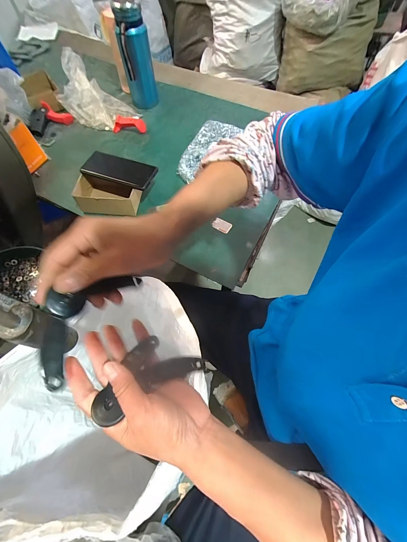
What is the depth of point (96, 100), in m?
0.554
